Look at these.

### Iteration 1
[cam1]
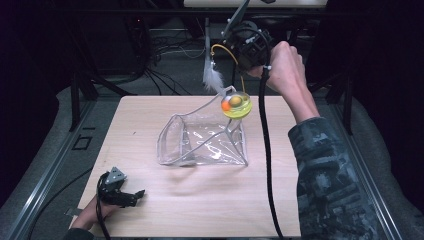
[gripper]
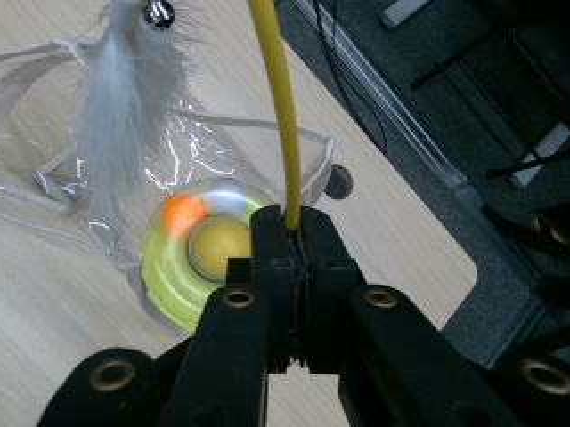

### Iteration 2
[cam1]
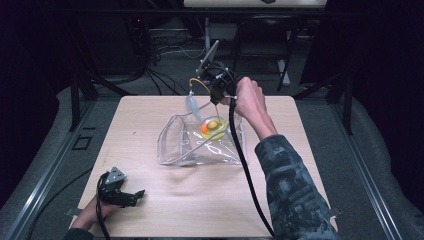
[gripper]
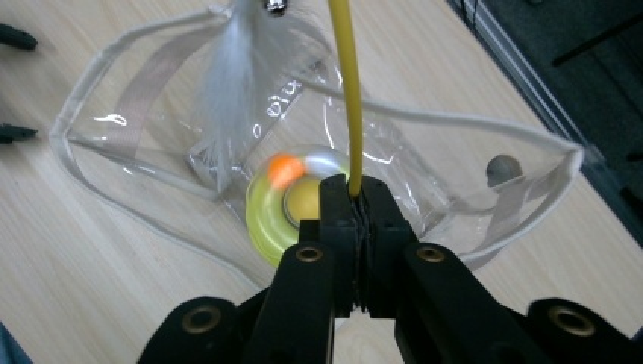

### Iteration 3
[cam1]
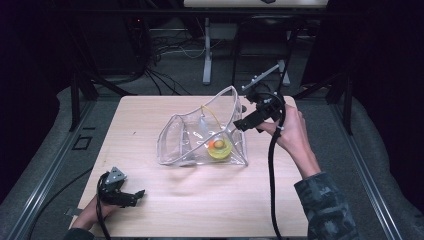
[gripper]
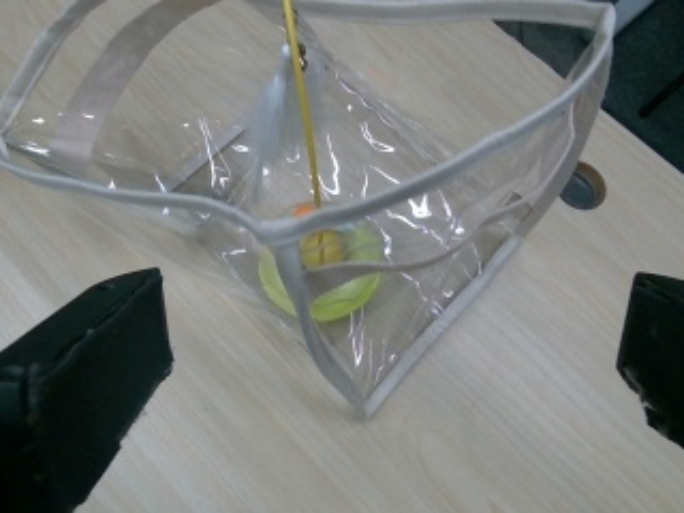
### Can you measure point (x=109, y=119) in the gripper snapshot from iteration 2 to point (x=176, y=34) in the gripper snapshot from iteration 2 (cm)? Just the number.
8.9

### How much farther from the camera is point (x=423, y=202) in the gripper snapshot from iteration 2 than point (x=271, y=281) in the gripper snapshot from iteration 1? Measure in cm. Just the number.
29.8

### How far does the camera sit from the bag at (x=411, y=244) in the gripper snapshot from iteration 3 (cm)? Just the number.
38.4

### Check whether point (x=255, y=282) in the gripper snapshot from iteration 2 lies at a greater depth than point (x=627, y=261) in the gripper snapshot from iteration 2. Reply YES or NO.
NO

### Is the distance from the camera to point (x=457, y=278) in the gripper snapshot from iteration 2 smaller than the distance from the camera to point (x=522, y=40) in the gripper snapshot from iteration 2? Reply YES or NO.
YES

